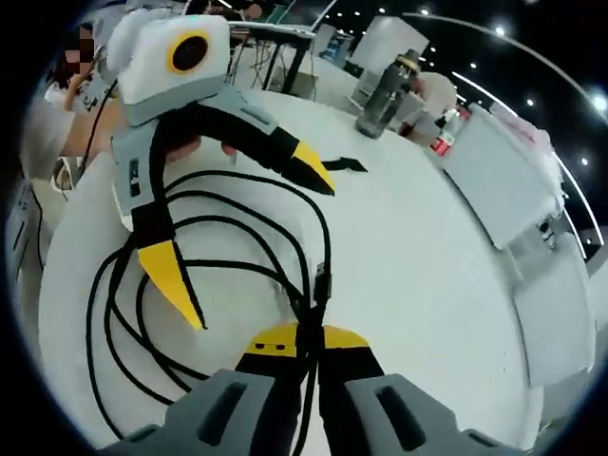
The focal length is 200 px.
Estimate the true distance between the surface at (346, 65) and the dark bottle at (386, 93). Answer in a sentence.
The 3D distance between the surface at (346, 65) and the dark bottle at (386, 93) comes to 488 cm.
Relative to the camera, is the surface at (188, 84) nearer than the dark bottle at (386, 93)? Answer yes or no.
Yes
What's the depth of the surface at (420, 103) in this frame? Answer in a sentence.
The distance from the camera to the surface at (420, 103) is 119 cm.
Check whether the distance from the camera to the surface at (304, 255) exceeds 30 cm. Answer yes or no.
No
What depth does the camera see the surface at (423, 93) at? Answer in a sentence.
The surface at (423, 93) appears at a camera distance of 185 cm.
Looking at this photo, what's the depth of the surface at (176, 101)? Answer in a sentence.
The camera sees the surface at (176, 101) at a depth of 8 cm.
